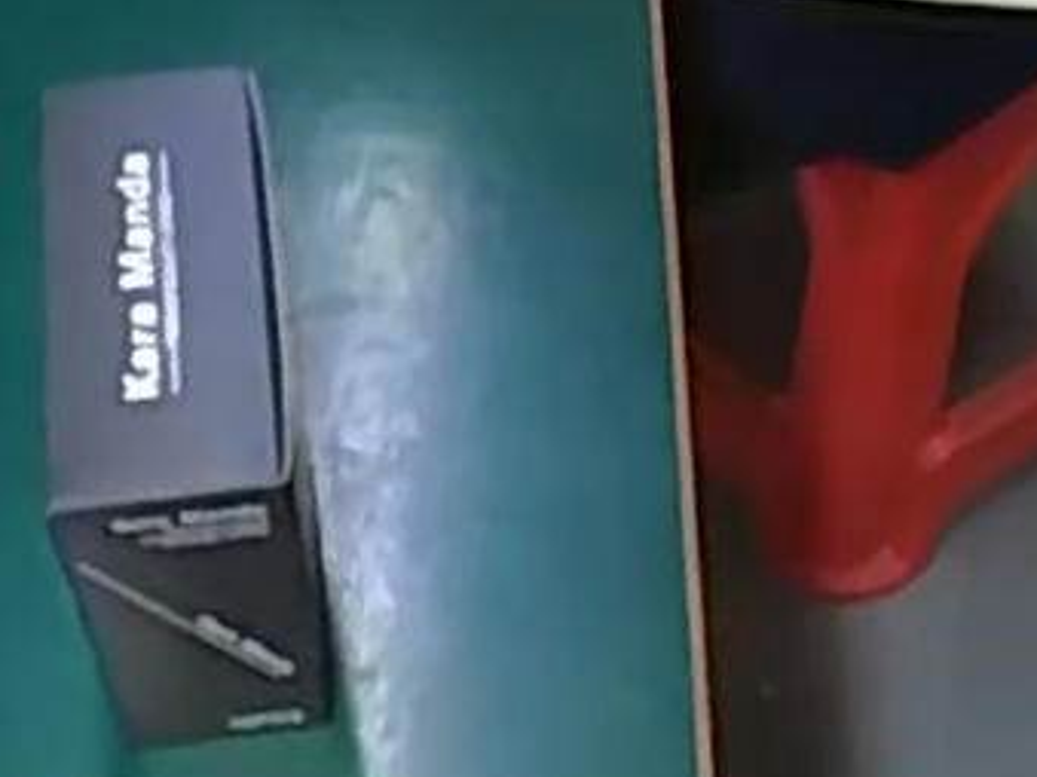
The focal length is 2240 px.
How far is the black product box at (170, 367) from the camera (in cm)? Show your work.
Opposite edges: (127, 77), (212, 737)
Real span ≈ 21.9 cm
Span in pixels = √((212 − 127)² + (737 − 77)²) = 665 px
Depth = focal length × real span / span in pixels = 2240 × 21.9 / 665 = 73.8 cm
